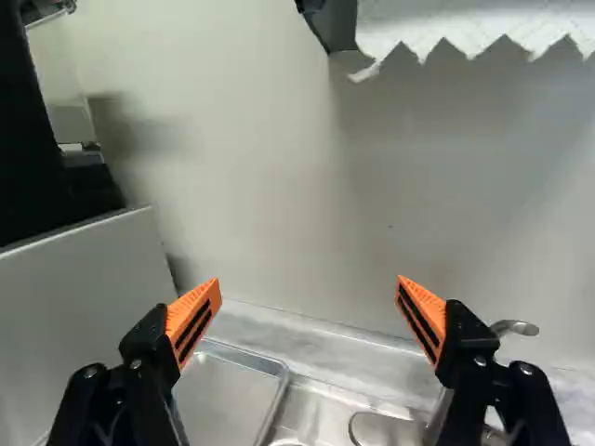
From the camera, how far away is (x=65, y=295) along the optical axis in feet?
0.874

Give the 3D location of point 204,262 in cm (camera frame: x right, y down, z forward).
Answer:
(-21.8, 6.7, 47.9)

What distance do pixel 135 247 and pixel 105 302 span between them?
86 mm

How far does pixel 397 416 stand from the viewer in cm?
36.2

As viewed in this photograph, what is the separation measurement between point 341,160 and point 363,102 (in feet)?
0.245

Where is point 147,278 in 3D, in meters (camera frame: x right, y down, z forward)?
(-0.266, 0.078, 0.371)

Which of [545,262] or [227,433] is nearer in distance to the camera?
[545,262]

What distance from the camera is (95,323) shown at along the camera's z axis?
11.63 inches

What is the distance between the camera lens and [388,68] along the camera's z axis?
0.260 meters

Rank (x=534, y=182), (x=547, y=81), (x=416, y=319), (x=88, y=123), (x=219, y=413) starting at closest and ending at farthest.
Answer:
(x=416, y=319) < (x=547, y=81) < (x=534, y=182) < (x=88, y=123) < (x=219, y=413)

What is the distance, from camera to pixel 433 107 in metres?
0.261

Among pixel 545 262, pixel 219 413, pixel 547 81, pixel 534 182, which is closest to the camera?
pixel 547 81

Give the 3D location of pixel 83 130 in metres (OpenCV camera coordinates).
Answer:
(-0.320, -0.145, 0.311)

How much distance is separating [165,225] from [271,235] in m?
0.249

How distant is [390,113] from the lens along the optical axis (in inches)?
10.90

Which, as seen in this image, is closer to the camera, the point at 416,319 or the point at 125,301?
the point at 416,319

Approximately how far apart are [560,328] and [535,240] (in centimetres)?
15.0

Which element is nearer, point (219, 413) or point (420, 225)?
point (420, 225)

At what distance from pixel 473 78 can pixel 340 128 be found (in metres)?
0.154

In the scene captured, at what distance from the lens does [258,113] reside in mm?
327

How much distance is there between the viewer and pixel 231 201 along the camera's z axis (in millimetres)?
400

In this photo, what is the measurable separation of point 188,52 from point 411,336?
579 millimetres

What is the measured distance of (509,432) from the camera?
0.093m
